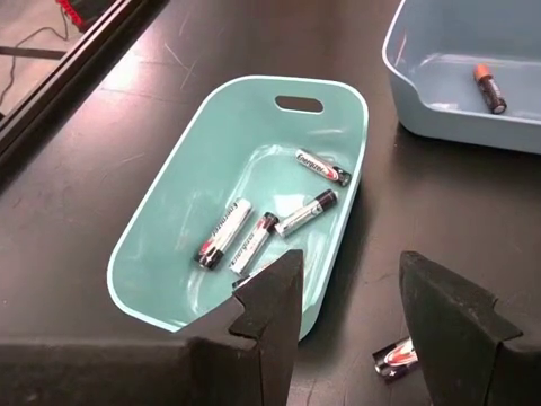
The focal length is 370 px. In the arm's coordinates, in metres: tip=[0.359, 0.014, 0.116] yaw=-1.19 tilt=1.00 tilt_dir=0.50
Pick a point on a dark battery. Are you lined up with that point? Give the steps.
Dark battery: at (395, 359)
Spot straight below the gripper: (372, 355)
Gap right in the image: about 0.012 m
Gap up in the image: about -0.004 m
Image right, in the arm's axes = (cos(yaw), sin(yaw)) = (cos(-1.19), sin(-1.19)) = (0.372, -0.928)
Image up, in the arm's axes = (-sin(yaw), cos(yaw)) = (0.928, 0.372)
Move = gap right * image right + gap up * image up = 0.012 * (0.372, -0.928) + (-0.004) * (0.928, 0.372) = (0.001, -0.013) m
Target = tip + move = (0.359, 0.014) + (0.001, -0.013) = (0.360, 0.001) m
Distance to move = sqrt(0.001^2 + (-0.013)^2) = 0.013 m
Lined up (within 0.02 m)? 0.013 < 0.02, so yes
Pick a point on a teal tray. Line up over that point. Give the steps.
Teal tray: at (231, 162)
Spot straight below the gripper: (372, 355)
Gap right in the image: about -0.083 m
Gap up in the image: about 0.119 m
Image right, in the arm's axes = (cos(yaw), sin(yaw)) = (cos(-1.19), sin(-1.19)) = (0.372, -0.928)
Image up, in the arm's axes = (-sin(yaw), cos(yaw)) = (0.928, 0.372)
Move = gap right * image right + gap up * image up = -0.083 * (0.372, -0.928) + 0.119 * (0.928, 0.372) = (0.080, 0.121) m
Target = tip + move = (0.359, 0.014) + (0.080, 0.121) = (0.439, 0.135) m
Distance to move = sqrt(0.080^2 + 0.121^2) = 0.145 m
Lined up already (within 0.02 m)? 0.145 >= 0.02, so no
